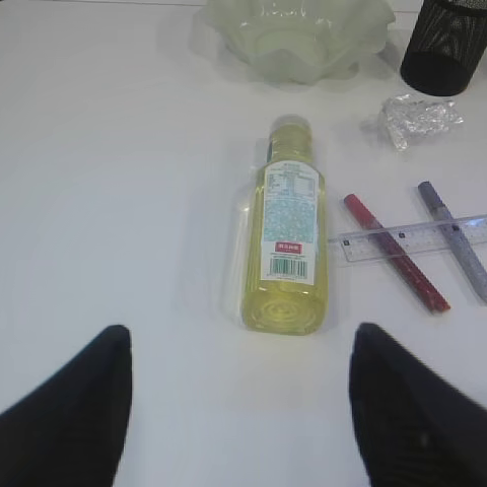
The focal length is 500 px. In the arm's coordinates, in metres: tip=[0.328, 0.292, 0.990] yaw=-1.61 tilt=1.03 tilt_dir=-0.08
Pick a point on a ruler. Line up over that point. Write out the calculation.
Ruler: at (421, 237)
Going straight down, the gripper lands: below the picture
Offset right in the picture: about 0.177 m
Offset up in the picture: about 0.212 m
Picture right, in the arm's axes = (cos(yaw), sin(yaw)) = (cos(-1.61), sin(-1.61)) = (-0.039, -0.999)
Picture up, in the arm's axes = (-sin(yaw), cos(yaw)) = (0.999, -0.039)
Move = offset right * picture right + offset up * picture up = 0.177 * (-0.039, -0.999) + 0.212 * (0.999, -0.039) = (0.205, -0.185) m
Goal = tip + move = (0.328, 0.292) + (0.205, -0.185) = (0.533, 0.107) m
Length of the move = sqrt(0.205^2 + (-0.185)^2) = 0.276 m
Lined up before moving (within 0.02 m)? 0.276 >= 0.02, so no
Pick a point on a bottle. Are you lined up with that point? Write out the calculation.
Bottle: at (286, 284)
Going straight down, the gripper lands: below the picture
Offset right in the picture: about 0.047 m
Offset up in the picture: about 0.130 m
Picture right, in the arm's axes = (cos(yaw), sin(yaw)) = (cos(-1.61), sin(-1.61)) = (-0.039, -0.999)
Picture up, in the arm's axes = (-sin(yaw), cos(yaw)) = (0.999, -0.039)
Move = offset right * picture right + offset up * picture up = 0.047 * (-0.039, -0.999) + 0.130 * (0.999, -0.039) = (0.128, -0.052) m
Goal = tip + move = (0.328, 0.292) + (0.128, -0.052) = (0.456, 0.240) m
Length of the move = sqrt(0.128^2 + (-0.052)^2) = 0.138 m
Lined up (within 0.02 m)? 0.138 >= 0.02, so no
